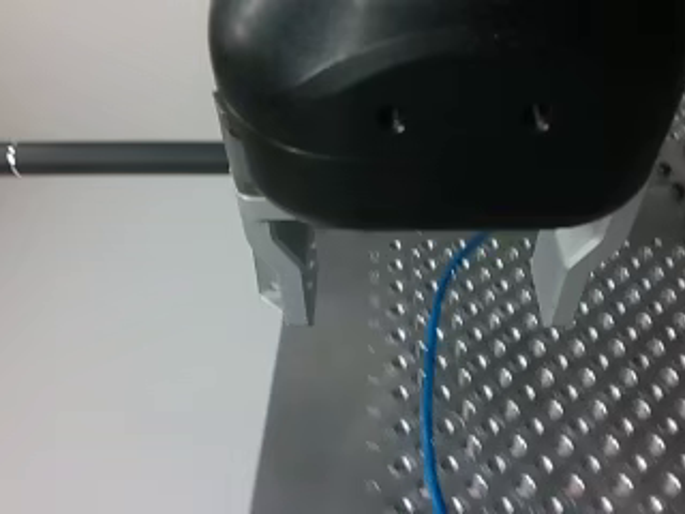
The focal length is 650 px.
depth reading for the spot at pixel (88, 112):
173.6 cm
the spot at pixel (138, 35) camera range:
160.7 cm
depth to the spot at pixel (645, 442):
27.8 cm
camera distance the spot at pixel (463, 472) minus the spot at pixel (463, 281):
-9.9 cm
